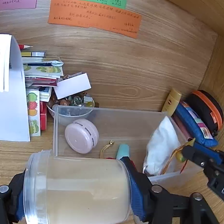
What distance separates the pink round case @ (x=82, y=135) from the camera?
23.5 centimetres.

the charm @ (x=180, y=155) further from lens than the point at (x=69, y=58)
Nope.

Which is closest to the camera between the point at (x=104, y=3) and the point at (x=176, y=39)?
The point at (x=104, y=3).

